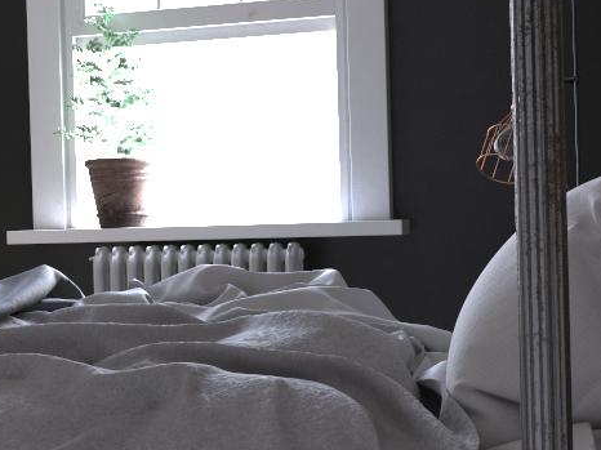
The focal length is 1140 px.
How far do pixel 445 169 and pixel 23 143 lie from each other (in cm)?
221

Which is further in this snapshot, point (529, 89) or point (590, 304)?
point (590, 304)

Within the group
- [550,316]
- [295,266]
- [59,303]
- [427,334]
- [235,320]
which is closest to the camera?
[550,316]

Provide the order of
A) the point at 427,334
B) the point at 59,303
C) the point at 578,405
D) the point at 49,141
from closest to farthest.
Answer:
the point at 578,405 → the point at 427,334 → the point at 59,303 → the point at 49,141

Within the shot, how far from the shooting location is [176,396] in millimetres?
1661

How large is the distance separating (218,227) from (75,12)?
1.38 meters

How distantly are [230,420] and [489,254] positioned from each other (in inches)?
158

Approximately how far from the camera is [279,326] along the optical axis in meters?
2.17

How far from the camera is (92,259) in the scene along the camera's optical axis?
18.4ft

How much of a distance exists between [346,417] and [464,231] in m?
3.99

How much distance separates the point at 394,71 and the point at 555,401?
4871 millimetres

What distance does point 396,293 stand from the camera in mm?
5576

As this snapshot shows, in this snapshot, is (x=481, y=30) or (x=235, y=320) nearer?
(x=235, y=320)

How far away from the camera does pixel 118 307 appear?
2522 millimetres

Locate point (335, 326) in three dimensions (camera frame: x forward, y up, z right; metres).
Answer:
(2.08, -0.18, 0.06)

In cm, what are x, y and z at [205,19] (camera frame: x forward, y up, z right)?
(565, 102, -47)

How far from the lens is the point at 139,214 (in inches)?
220

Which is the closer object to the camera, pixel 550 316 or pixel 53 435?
pixel 550 316

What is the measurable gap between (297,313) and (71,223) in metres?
3.83

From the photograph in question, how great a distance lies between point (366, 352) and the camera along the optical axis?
2.00 metres

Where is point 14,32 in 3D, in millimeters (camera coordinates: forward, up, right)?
(5989, 1022, -1518)

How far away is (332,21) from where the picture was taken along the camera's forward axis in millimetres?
5572

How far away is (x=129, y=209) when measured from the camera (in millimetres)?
5573
